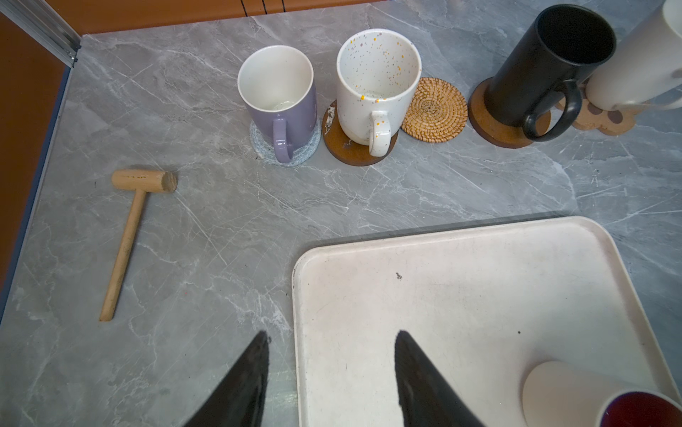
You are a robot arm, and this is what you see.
### Gripper needs to face the bare rattan coaster located at x=434, y=122. What's the shift across and up/down? Answer in centimeters.
14.6 right, then 3.7 up

### In the direction the gripper is pointing, how far off is the black cup located at x=567, y=43? Answer in centimeters.
27.5

### What would it take, sideways and vertically, for the arm to point at the lavender cup located at x=275, y=85? Answer in centimeters.
7.8 left, then 8.2 up

### offset fingertips→the glossy brown coaster located at x=508, y=137, gripper frame, all three axes
Answer in centimeters.
24.1 right, then 2.2 up, then 27.4 forward

### how far sideways is the black cup located at x=567, y=43 from the tool tip
Answer in centimeters.
27.9 right

